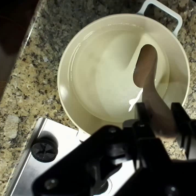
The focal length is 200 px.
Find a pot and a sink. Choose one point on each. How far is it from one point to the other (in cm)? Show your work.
Pot: at (180, 71), depth ≈ 40.8 cm
Sink: at (64, 136), depth ≈ 66.7 cm
Offset across the image ≈ 36.2 cm
Depth offset = 66.7 - 40.8 = 25.9 cm
Straight-line distance = sqrt(offset across the image^2 + depth offset^2) = sqrt(36.2^2 + 25.9^2) = 44.5 cm
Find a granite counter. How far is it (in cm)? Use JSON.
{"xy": [38, 89], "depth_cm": 46.1}
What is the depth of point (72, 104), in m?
0.41
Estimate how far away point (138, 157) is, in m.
0.10
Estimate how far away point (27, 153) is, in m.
0.64
